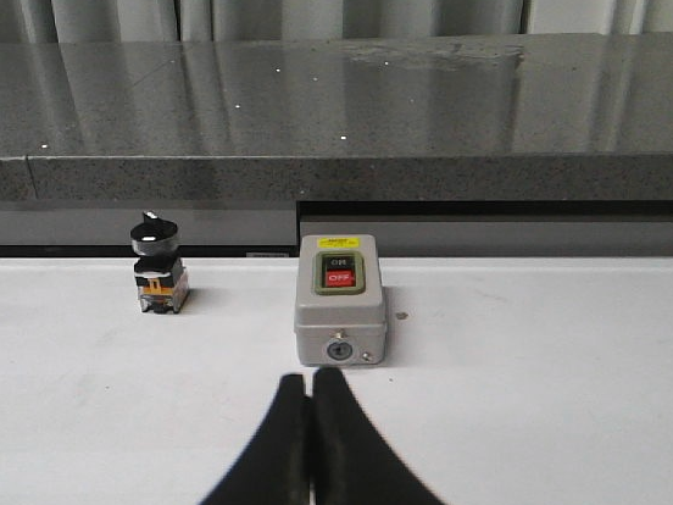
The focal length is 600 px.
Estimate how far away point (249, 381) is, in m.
0.391
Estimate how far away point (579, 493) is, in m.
0.306
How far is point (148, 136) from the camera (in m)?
0.542
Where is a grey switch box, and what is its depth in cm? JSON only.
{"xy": [340, 300], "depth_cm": 37.9}
